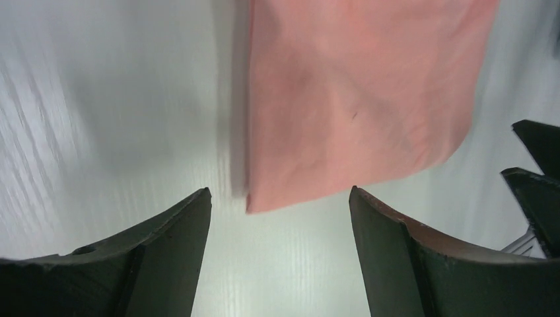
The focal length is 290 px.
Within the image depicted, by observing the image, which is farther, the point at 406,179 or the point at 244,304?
the point at 406,179

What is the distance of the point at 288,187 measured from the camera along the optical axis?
21.9 centimetres

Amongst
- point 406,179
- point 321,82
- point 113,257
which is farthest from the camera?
point 406,179

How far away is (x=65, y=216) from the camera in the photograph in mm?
149

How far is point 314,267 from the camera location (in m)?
0.265

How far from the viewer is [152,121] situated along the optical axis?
15.7cm

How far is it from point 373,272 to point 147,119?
136 millimetres

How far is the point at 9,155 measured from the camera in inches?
5.13

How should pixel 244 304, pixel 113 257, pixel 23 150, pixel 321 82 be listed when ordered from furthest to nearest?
1. pixel 244 304
2. pixel 321 82
3. pixel 23 150
4. pixel 113 257

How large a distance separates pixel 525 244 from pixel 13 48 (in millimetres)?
831

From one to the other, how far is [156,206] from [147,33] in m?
0.097

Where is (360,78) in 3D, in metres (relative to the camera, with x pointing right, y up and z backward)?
(0.059, 0.064, -0.225)

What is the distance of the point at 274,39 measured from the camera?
17.9cm

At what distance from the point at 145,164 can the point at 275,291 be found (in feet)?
0.517

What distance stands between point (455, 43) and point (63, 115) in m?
0.320

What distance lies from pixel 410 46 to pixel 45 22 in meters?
0.247

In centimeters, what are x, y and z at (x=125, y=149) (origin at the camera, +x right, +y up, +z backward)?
(-8.6, 0.6, -15.4)

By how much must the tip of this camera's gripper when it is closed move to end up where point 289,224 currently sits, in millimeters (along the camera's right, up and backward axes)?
(6, -34, -82)

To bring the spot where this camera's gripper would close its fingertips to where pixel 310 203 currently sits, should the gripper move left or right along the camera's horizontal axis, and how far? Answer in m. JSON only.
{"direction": "right", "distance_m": 0.024}

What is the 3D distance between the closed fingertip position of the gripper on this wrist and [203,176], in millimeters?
60

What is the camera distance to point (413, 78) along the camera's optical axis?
0.258 m

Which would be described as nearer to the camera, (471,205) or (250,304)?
(250,304)

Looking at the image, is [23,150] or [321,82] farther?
[321,82]

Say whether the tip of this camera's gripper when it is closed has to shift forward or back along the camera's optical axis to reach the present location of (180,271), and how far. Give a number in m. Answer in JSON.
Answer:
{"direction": "back", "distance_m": 0.046}

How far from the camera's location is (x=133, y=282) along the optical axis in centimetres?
7.1

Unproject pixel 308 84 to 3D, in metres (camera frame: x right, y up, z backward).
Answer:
(0.016, 0.053, -0.202)

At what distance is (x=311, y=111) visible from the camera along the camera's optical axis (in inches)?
8.25
